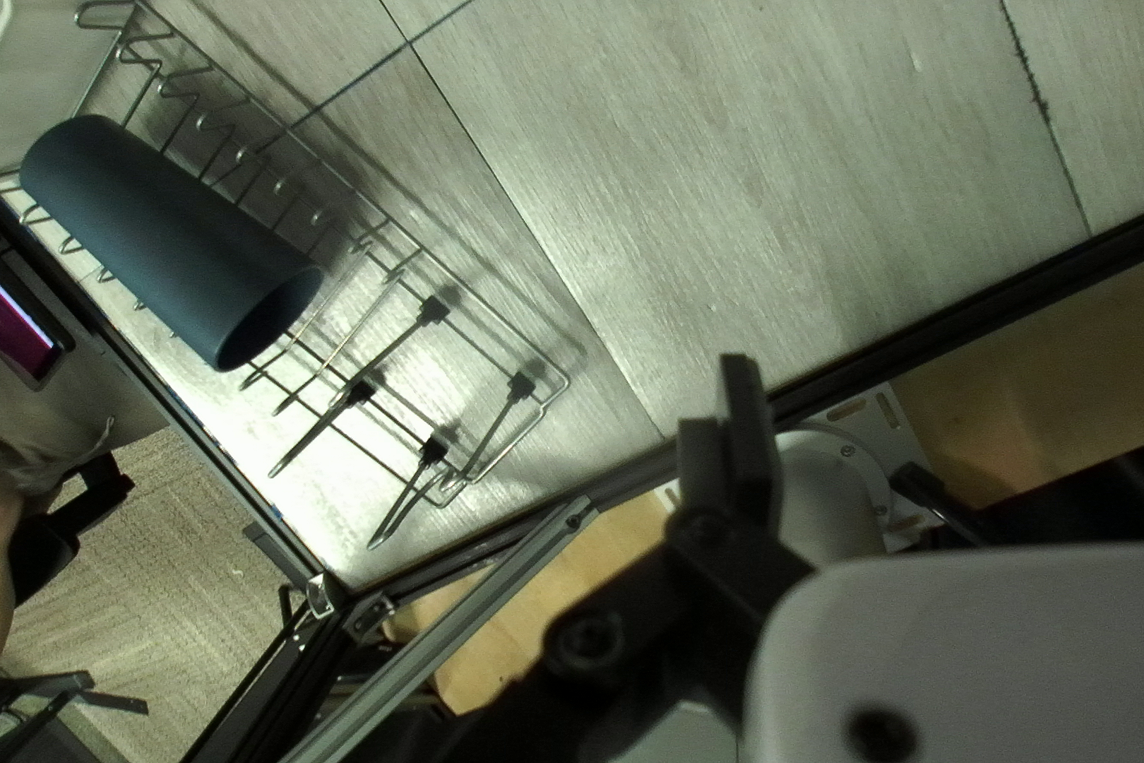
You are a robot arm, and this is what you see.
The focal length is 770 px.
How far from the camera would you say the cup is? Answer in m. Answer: It's 0.429m away.
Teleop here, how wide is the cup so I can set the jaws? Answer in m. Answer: Just about 0.072m.
